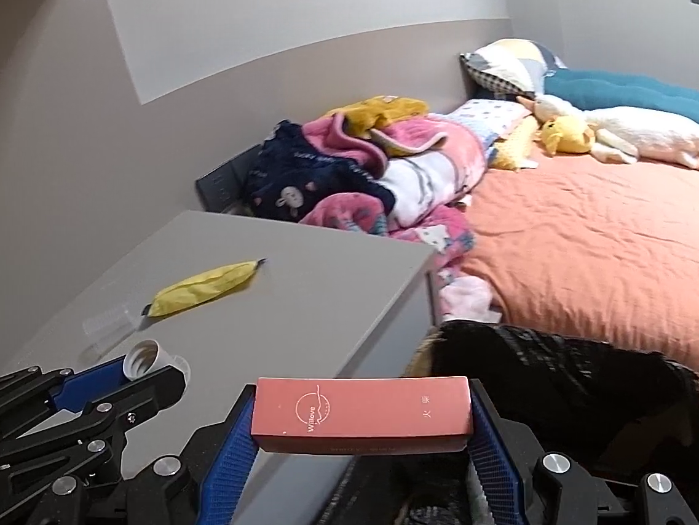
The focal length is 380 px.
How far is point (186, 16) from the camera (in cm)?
50.6
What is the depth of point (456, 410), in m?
0.10
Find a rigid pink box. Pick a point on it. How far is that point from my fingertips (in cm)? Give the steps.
Where the fingertips would meet: pixel (365, 399), depth: about 12.9 cm
Rigid pink box: pixel (298, 415), depth: about 10.4 cm
Ahead = object depth - fingertip depth = 10.4 - 12.9 = -2.5 cm
Right of the fingertips: about -2.0 cm
Down from the fingertips: about -0.2 cm
Straight-line distance = sqrt(ahead^2 + right^2 + down^2) = sqrt((-2.5)^2 + (-2.0)^2 + (-0.2)^2) = 3.2 cm
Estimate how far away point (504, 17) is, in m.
1.92
